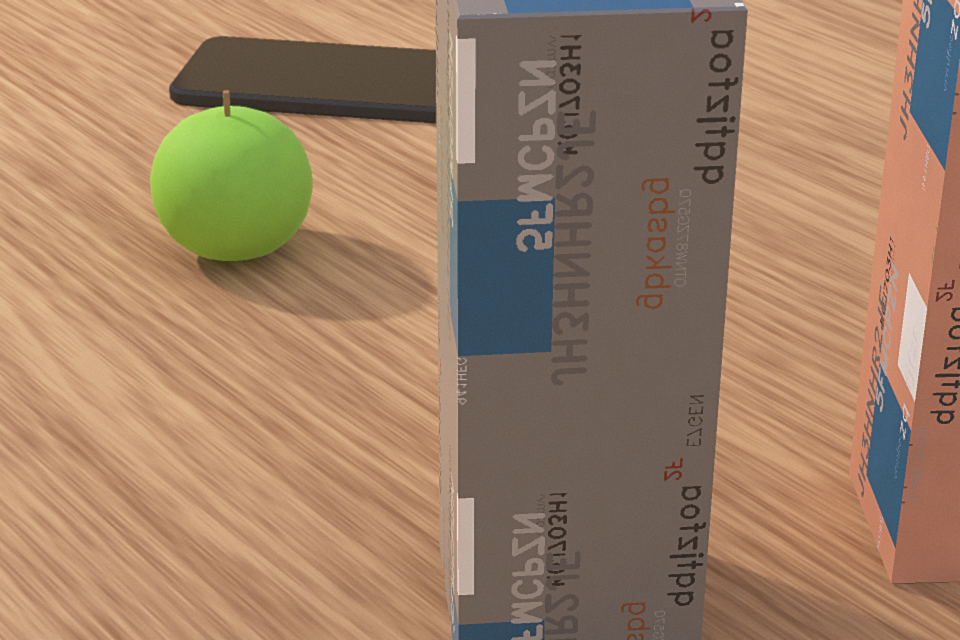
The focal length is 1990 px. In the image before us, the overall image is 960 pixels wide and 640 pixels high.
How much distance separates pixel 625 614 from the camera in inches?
22.40

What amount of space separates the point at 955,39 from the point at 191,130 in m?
0.342

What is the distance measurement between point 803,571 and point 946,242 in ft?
0.405

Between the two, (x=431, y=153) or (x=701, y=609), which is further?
(x=431, y=153)

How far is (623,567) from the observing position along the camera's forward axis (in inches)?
22.08

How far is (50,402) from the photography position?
2.330 ft

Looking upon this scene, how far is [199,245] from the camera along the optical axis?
30.81 inches

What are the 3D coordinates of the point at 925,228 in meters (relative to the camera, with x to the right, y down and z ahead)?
(0.128, -0.026, 0.570)

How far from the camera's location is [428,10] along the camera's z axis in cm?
105.4

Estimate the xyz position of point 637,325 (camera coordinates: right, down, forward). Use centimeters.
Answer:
(4.1, 0.1, 52.2)

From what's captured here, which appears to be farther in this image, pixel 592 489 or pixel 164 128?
pixel 164 128

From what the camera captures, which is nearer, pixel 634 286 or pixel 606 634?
pixel 634 286

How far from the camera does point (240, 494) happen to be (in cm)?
66.0

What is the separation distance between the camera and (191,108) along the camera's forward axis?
939 millimetres

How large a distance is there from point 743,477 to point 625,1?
23.3cm

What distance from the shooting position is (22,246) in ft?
2.675
